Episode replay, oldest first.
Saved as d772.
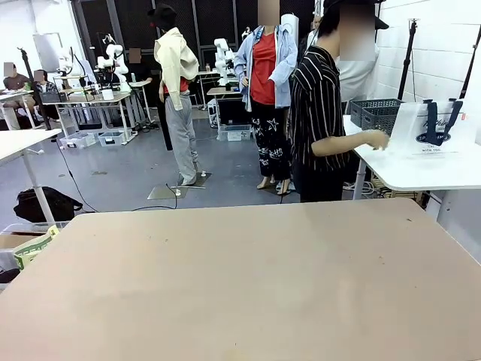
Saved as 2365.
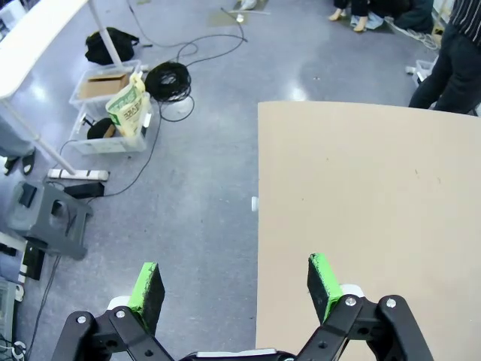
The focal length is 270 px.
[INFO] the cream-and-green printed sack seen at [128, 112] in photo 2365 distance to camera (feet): 5
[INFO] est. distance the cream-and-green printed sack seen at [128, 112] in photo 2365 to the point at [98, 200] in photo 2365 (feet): 2
